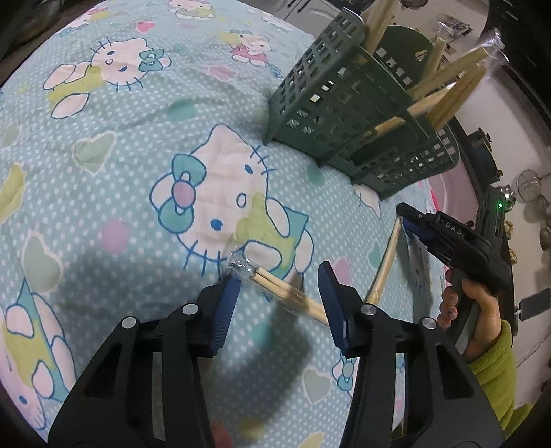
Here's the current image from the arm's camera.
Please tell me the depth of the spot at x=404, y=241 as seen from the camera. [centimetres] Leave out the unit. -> 24.4
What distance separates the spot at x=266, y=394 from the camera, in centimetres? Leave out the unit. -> 9.6
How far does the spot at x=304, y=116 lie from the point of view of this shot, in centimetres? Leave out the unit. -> 14.5
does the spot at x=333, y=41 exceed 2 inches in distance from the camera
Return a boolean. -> true
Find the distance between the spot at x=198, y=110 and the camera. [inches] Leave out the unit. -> 5.4
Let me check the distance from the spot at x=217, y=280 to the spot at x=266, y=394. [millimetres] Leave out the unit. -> 79
